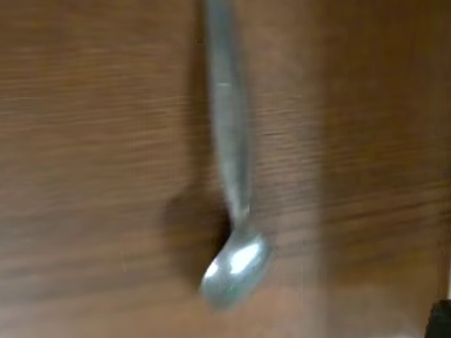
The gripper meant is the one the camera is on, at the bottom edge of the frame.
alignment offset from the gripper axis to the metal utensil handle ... right 0 in and up 1 in
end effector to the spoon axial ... 3 in
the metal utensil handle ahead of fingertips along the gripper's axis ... 3 in
